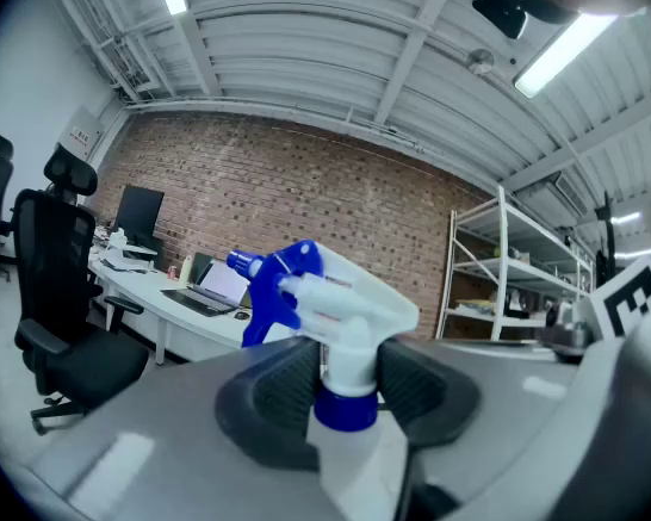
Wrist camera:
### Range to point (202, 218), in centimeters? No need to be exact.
133

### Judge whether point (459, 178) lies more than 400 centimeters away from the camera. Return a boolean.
False

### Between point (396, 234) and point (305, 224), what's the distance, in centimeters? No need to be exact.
80

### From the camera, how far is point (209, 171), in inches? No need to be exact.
53

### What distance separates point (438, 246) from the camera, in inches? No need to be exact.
61

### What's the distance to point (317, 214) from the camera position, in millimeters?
1441

